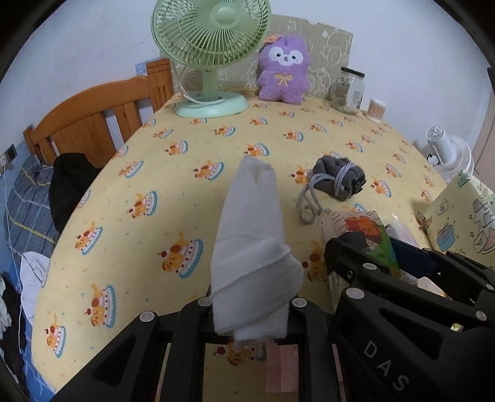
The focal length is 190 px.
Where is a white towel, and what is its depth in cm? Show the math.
Position in the image: (256, 275)
Endpoints: (213, 250), (290, 250)
Size in the image = 290 - 213 = 77 px
Physical size ≈ 2.6 cm
Depth = focal length · physical size / size in the image = 190 · 2.6 / 77 = 6.4 cm
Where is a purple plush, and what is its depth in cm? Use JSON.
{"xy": [284, 60], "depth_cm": 35.8}
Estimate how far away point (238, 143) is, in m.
0.269
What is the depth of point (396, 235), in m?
0.133
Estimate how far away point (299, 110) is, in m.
0.399
